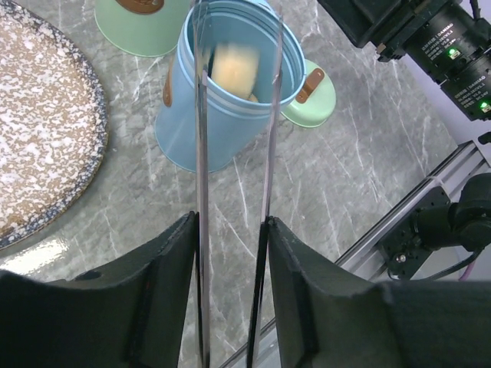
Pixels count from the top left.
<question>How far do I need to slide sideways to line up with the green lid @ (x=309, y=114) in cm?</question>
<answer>right: 9.6 cm</answer>
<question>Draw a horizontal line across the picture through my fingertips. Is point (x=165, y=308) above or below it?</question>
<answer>below</answer>
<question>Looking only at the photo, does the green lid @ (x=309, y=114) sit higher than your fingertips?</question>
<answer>yes</answer>
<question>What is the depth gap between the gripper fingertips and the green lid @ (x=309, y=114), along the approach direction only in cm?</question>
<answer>approx. 27.4 cm</answer>
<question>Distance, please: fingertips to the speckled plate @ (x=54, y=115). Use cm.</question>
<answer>approx. 25.9 cm</answer>
